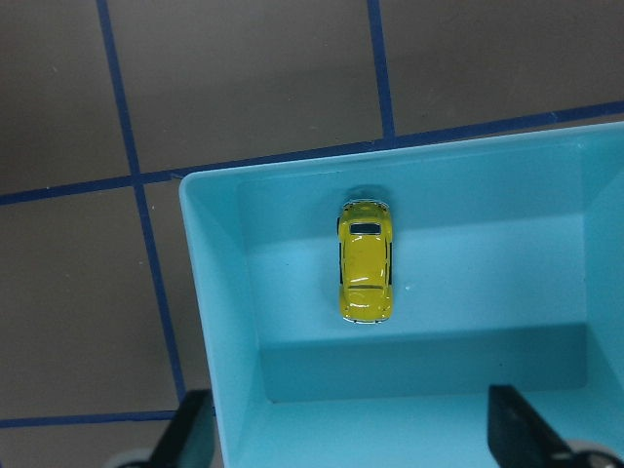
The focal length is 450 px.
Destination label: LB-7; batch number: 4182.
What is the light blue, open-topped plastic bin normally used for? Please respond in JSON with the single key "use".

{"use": "holding or storing items"}

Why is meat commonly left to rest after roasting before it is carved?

Resting helps the meat retain its juices when it is carved.

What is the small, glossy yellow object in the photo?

It is a yellow toy car.

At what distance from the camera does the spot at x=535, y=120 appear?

38 cm or so.

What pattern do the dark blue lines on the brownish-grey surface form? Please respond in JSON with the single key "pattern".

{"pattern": "grid"}

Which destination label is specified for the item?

The label is LB-7.

